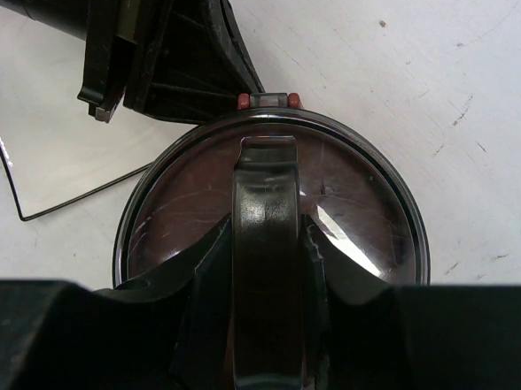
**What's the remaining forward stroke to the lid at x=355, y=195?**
0.015m

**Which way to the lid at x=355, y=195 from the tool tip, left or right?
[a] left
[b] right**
b

